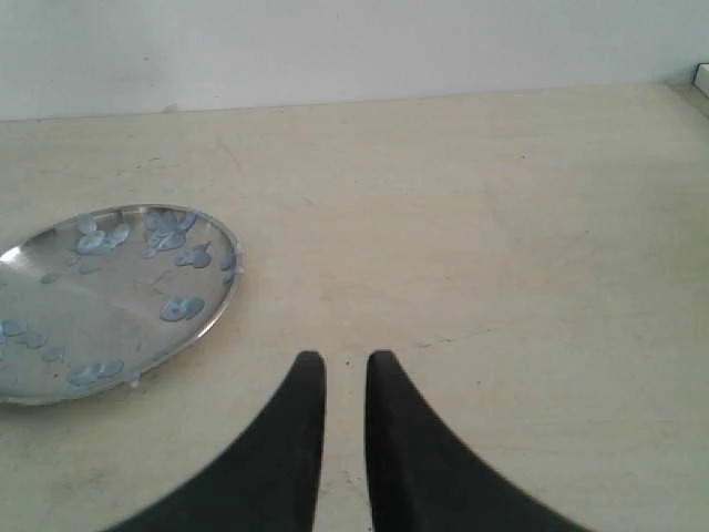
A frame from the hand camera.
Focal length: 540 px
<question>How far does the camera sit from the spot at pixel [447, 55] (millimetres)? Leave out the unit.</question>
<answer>620</answer>
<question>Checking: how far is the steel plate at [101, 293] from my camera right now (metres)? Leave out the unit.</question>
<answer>0.406</answer>
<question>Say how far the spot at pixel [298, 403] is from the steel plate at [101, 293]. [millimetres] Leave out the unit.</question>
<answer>363</answer>
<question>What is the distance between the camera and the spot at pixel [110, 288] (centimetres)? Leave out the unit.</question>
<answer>40.9</answer>
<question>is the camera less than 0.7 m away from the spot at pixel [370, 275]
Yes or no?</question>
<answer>yes</answer>
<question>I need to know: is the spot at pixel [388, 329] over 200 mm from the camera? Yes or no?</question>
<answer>yes</answer>
